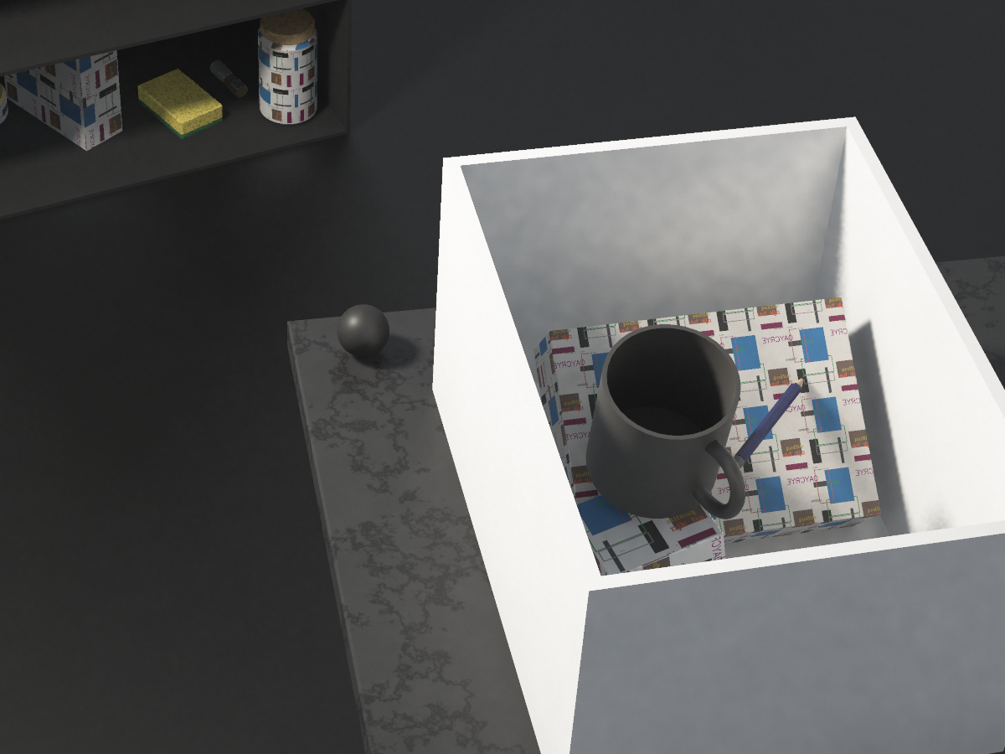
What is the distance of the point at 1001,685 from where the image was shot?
149.5 cm

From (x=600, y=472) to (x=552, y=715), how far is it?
0.167 metres

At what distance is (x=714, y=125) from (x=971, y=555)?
67.19 inches

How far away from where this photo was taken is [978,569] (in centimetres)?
140.5

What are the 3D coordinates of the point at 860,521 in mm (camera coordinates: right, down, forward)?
(252, 102, 1659)

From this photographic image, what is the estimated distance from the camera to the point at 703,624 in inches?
54.40

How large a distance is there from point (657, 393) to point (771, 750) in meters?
0.253

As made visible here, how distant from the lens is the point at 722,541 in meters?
1.544

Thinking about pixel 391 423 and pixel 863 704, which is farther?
pixel 391 423

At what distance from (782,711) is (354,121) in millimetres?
1679

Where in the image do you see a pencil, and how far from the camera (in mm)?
(768,422), 1588 mm

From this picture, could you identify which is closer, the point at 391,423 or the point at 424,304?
the point at 391,423

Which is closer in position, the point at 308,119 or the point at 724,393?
the point at 724,393

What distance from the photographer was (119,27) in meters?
2.771

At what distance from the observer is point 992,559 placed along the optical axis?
4.598ft

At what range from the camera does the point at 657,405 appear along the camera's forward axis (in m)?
1.594

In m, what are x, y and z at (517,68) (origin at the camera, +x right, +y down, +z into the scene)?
(0.020, -0.408, 3.113)

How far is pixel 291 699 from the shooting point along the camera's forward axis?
2328 mm
